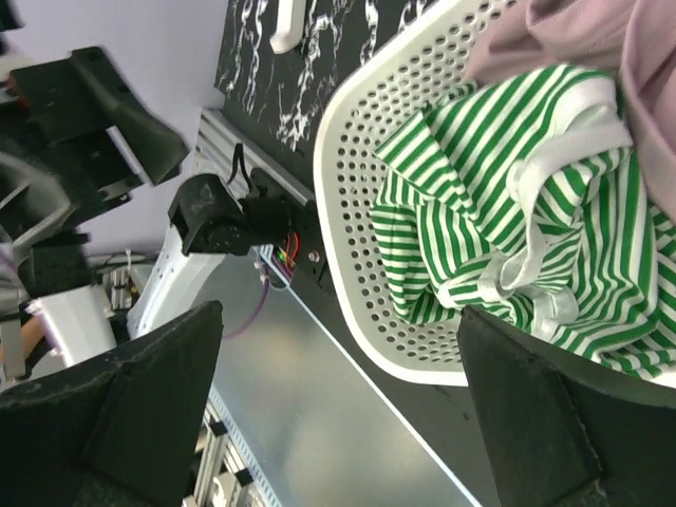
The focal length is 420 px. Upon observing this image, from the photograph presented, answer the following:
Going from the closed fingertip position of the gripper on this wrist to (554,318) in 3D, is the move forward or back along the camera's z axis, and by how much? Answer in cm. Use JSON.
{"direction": "forward", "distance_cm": 8.6}

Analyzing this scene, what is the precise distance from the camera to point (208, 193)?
44.8 centimetres

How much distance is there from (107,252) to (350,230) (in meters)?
0.590

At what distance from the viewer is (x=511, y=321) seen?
0.268 m

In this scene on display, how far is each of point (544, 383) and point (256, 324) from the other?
1.966ft

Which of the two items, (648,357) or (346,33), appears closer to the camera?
(648,357)

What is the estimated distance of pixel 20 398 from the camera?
0.066 metres

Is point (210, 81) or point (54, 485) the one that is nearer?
point (54, 485)

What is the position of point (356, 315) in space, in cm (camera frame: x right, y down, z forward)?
(1.2, 4.9, 35.3)

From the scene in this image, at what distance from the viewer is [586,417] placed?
0.233 ft

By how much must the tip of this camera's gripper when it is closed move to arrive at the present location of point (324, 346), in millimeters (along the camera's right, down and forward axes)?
(-20, 93, 376)

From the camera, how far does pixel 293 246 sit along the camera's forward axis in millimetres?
539

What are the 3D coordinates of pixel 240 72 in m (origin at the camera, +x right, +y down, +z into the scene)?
(-0.153, -0.278, 0.617)

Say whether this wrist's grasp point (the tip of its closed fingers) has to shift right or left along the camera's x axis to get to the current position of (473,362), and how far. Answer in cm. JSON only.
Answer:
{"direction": "right", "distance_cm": 4.4}

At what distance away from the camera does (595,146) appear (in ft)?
0.600

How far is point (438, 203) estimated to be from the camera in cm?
28.2

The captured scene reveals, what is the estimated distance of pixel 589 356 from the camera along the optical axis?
202mm

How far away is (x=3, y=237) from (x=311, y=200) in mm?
320

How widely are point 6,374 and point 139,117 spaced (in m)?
0.779

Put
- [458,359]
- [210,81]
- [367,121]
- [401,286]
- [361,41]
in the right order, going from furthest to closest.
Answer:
[210,81]
[361,41]
[367,121]
[401,286]
[458,359]

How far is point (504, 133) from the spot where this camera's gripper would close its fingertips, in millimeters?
145

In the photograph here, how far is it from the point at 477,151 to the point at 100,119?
0.796 feet

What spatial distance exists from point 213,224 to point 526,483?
401 mm

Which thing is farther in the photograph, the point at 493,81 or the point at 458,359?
the point at 458,359

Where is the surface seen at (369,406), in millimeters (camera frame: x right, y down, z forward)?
(31, 170, 474)

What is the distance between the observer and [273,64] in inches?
21.77

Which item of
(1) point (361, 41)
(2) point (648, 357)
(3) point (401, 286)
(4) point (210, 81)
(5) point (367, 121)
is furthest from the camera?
(4) point (210, 81)
